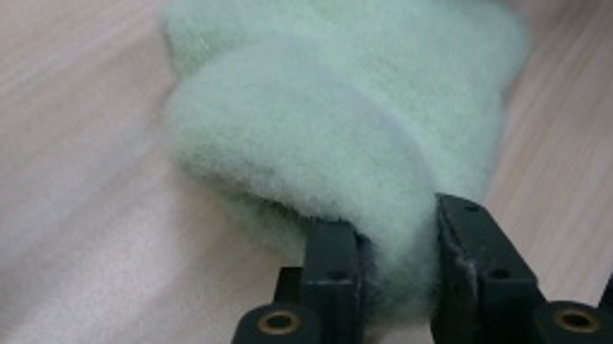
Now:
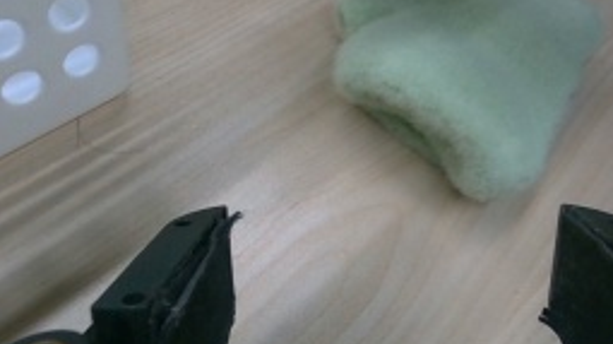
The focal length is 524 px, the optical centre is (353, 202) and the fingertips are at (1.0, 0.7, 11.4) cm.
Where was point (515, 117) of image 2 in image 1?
[421, 188]
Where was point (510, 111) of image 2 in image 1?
[416, 182]
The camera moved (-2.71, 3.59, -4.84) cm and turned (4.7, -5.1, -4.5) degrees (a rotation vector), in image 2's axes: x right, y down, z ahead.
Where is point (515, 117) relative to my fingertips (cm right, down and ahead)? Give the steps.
Match in image 1: (421, 188)
Lens distortion: small
Without the rotation = (421, 188) rotated by (-4.7, 5.1, 4.5) degrees = (468, 238)
Disparity in y = 238 − 117 = 121 px
Pixels from centre = 238 − 202 = 36 px
Depth = (focal length × move down − pixels from centre × move ahead) / disparity = (524 × 3.59 − 36 × (-4.84)) / 121 = (1881.16 − (-174.24)) / 121 = 2055.4 / 121 = 17.0 cm
Right of the camera = (x − centre x) × depth / focal length = (515 − 353) × 17.0 / 524 = 5.3 cm
Down from the camera = (y − centre y) × depth / focal length = (117 − 202) × 17.0 / 524 = -2.8 cm
From the fingertips = (right, down, depth) − fingertips = (5.3, -2.8, 17.0) − (1.0, 0.7, 11.4) = (4.3, -3.5, 5.6) cm
Between the fingers? no
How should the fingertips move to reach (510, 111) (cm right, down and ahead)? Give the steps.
Match in image 1: (416, 182)
Lens distortion: small
Without the rotation = (416, 182) rotated by (-4.7, 5.1, 4.5) degrees = (464, 232)
Disparity in y = 232 − 111 = 121 px
Pixels from centre = 232 − 202 = 30 px
Depth = (focal length × move down − pixels from centre × move ahead) / disparity = (524 × 3.59 − 30 × (-4.84)) / 121 = (1881.16 − (-145.2)) / 121 = 2026.36 / 121 = 16.7 cm
Right of the camera = (x − centre x) × depth / focal length = (510 − 353) × 16.7 / 524 = 5.0 cm
Down from the camera = (y − centre y) × depth / focal length = (111 − 202) × 16.7 / 524 = -2.9 cm
From the fingertips = (right, down, depth) − fingertips = (5.0, -2.9, 16.7) − (1.0, 0.7, 11.4) = (4.0, -3.6, 5.3) cm
Between the fingers? no
